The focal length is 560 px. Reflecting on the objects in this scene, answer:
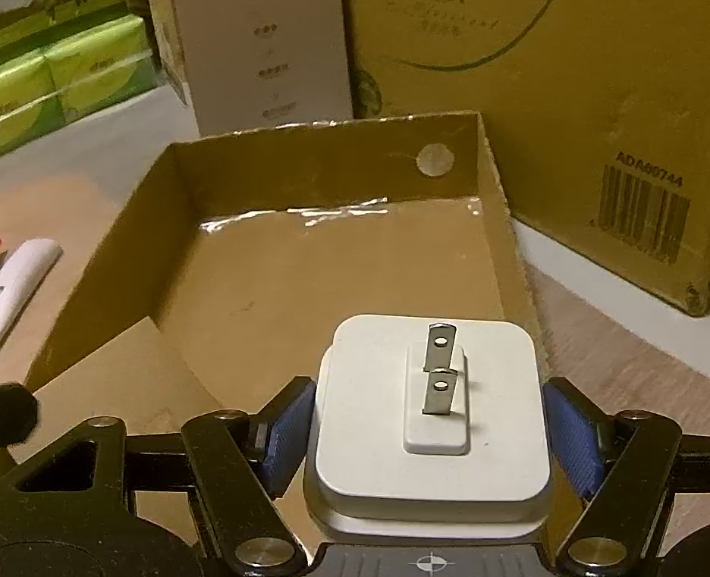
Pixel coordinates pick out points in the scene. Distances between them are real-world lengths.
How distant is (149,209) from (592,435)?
0.987 feet

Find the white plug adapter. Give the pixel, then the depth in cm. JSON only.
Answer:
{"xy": [431, 418], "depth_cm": 11.3}

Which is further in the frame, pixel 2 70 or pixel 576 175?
pixel 2 70

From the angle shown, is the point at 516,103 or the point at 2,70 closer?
the point at 516,103

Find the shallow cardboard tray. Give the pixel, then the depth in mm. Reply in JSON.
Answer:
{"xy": [310, 152], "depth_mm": 364}

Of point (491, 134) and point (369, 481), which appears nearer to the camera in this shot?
point (369, 481)

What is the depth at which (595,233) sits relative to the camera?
309 mm

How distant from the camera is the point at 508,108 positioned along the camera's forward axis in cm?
31.9

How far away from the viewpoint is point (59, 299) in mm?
359

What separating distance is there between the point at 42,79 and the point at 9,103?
49 millimetres

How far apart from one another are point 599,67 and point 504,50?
66 millimetres

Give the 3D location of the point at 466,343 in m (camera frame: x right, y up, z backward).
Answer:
(0.026, -0.013, -0.131)

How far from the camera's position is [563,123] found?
28.9cm

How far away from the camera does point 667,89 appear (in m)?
0.223

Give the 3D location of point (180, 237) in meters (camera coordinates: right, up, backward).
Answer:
(-0.117, 0.033, -0.369)

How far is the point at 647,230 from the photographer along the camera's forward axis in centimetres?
27.4

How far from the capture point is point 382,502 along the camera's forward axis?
0.103m

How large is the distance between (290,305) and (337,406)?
0.208 meters

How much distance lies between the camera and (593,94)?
0.262 meters
